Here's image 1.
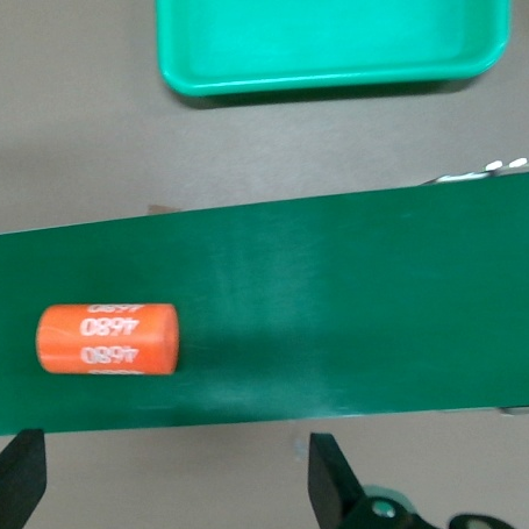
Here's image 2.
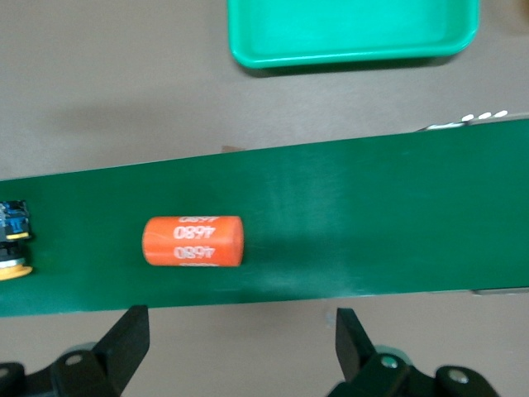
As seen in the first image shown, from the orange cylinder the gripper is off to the right.
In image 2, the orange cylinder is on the left.
